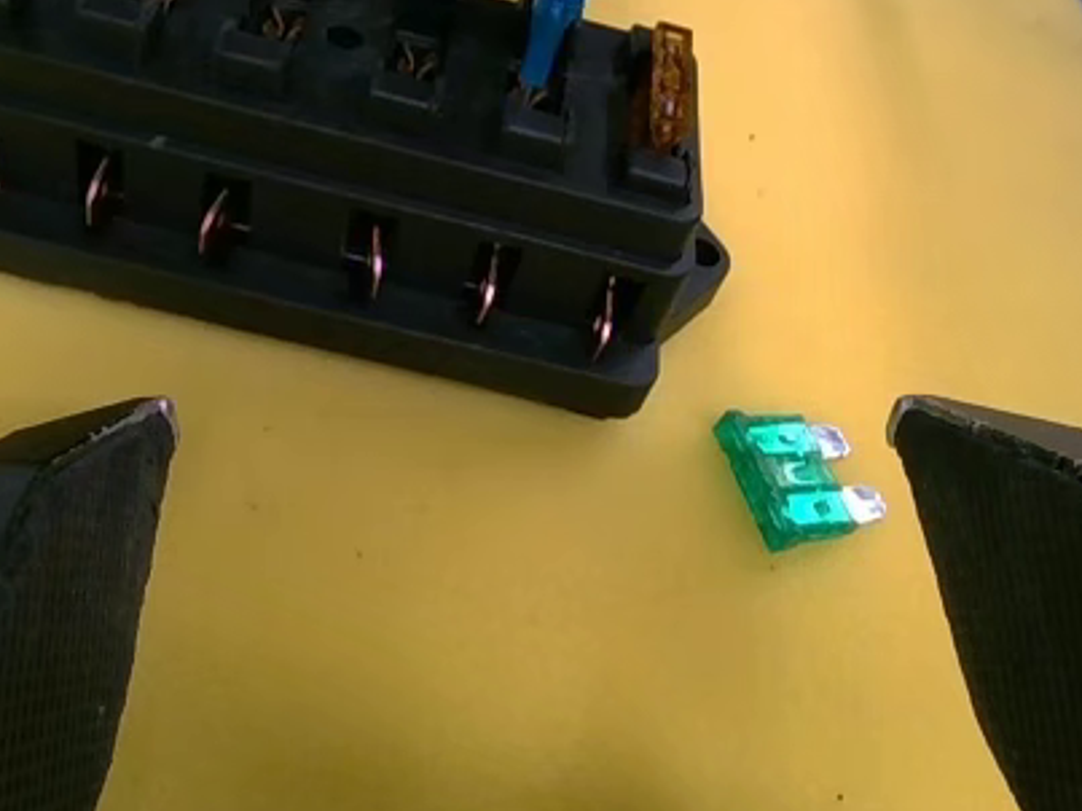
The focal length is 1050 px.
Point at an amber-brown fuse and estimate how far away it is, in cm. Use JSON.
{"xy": [669, 87], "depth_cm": 12.5}
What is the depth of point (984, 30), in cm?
21.2
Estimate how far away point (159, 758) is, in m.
0.094
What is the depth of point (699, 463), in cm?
13.0
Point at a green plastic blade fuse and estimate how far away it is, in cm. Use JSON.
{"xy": [796, 476], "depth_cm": 12.7}
